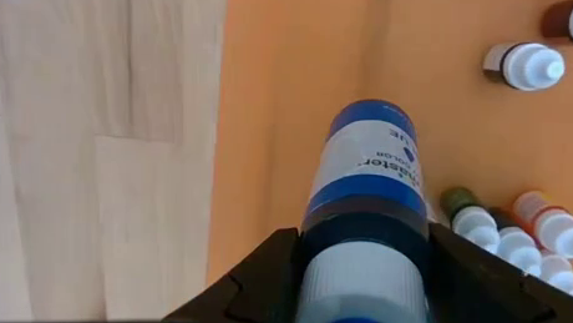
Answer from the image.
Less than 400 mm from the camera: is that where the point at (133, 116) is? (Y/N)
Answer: Y
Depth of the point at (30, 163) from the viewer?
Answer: 217 mm
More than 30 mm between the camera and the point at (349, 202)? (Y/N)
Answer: Y
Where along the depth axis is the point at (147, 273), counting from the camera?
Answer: 228 mm
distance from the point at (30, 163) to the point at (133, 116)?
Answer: 63 mm
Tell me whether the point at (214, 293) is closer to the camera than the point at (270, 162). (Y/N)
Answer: Y
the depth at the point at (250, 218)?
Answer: 209 mm
